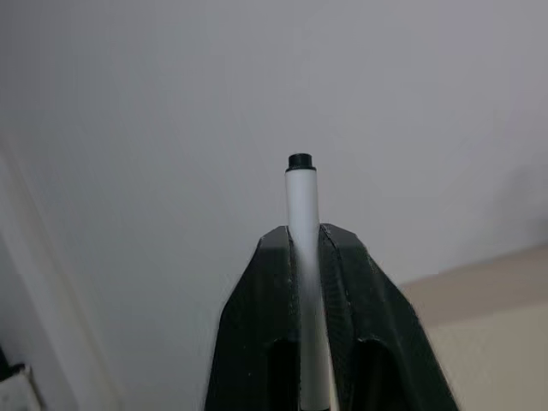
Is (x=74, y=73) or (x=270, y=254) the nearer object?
(x=270, y=254)

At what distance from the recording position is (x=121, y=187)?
0.826 metres

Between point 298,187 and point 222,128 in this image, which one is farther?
point 222,128

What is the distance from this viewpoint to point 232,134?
0.736 metres

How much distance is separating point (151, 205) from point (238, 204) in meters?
0.225

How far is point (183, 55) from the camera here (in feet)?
2.401

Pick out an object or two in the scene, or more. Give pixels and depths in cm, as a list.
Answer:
- white marker (301, 205): 9.3 cm

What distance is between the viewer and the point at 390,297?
0.065 meters

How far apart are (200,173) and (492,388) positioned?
0.633m

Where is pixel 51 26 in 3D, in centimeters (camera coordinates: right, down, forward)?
(-51.8, -42.2, 78.6)

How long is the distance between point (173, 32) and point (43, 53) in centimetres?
34.9

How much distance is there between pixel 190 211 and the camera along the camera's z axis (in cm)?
78.7

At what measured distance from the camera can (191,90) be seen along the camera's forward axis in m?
0.740

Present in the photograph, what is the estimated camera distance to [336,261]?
0.242 ft

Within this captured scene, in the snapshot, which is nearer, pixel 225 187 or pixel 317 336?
pixel 317 336

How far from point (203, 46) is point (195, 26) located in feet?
0.152

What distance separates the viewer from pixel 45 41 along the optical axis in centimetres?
80.0

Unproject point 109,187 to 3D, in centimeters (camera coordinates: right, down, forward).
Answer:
(-40.7, -4.5, 83.8)
